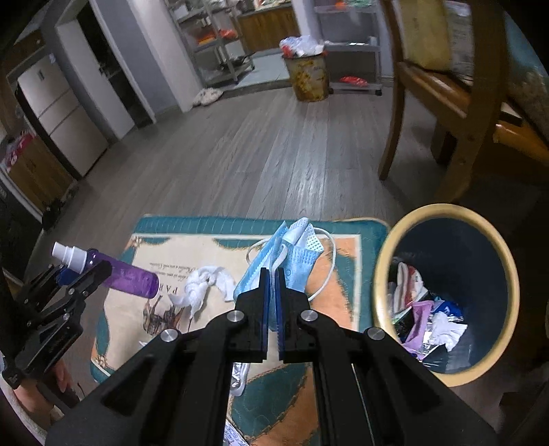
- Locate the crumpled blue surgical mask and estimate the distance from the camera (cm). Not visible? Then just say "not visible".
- 292,260, 14.9 cm
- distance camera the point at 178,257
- 35.5 cm
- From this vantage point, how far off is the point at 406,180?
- 60.1 cm
